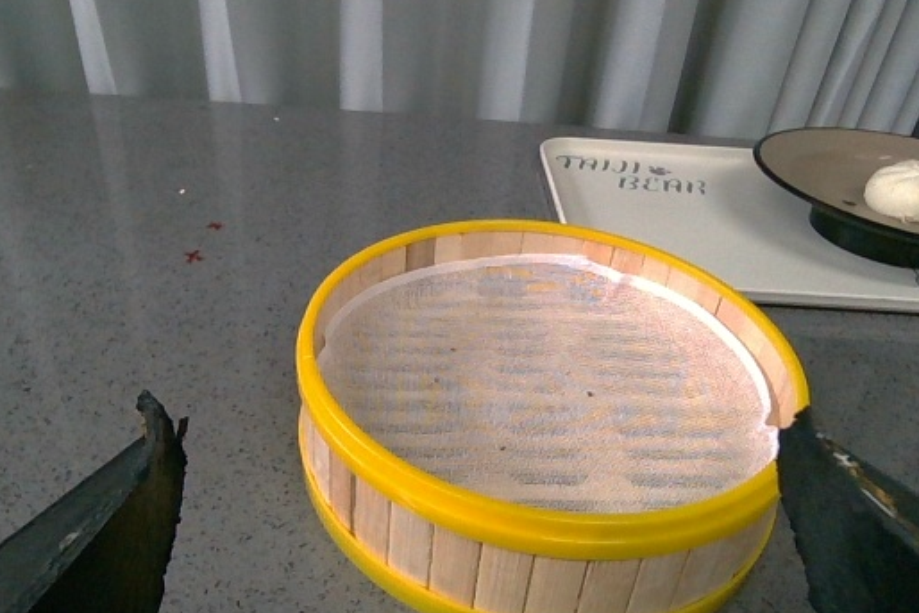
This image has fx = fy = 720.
To have my jaws aim straight at the bamboo steamer at pixel (512, 574), which way in my camera view: up or down? down
How much do the fingers need to go left or right to get in line with the bamboo steamer at pixel (512, 574) in centimetres? 2.5 right
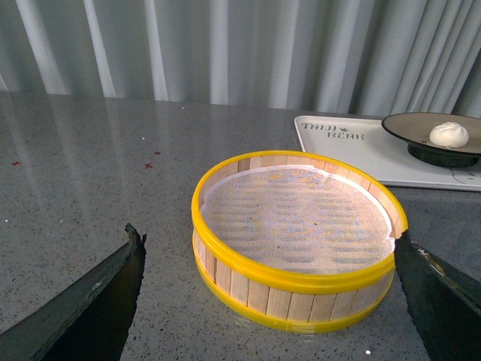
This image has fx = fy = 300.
To have my jaws aim straight at the bamboo steamer at pixel (279, 298), which way in my camera view: up or down? down
How much do the fingers need to go left or right to get in line with the bamboo steamer at pixel (279, 298) in centimetres? 2.3 right
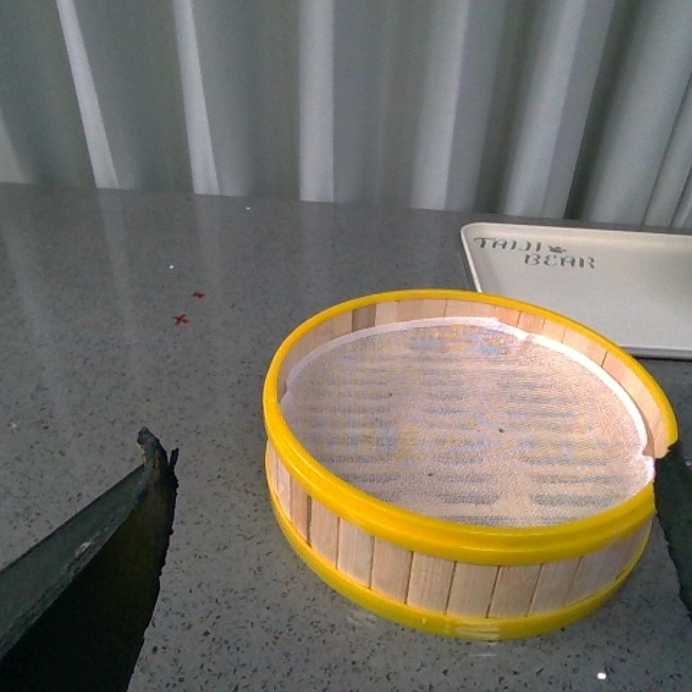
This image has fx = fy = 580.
To have my jaws aim straight at the bamboo steamer at pixel (437, 575), which way in my camera view: up or down? down
How much do the fingers need to go left or right to get in line with the bamboo steamer at pixel (437, 575) in centimetres? 2.4 right
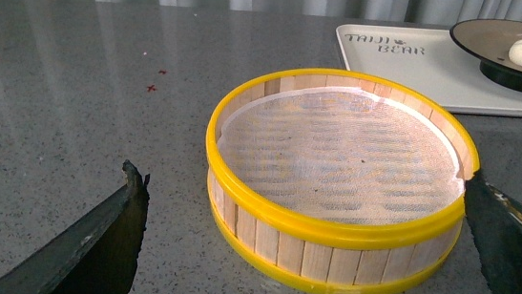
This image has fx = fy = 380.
To have my jaws aim straight at the bamboo steamer at pixel (324, 258), which way in my camera view: up or down? down
How much do the fingers need to go left or right to get in line with the bamboo steamer at pixel (324, 258) in centimetres? 2.7 right
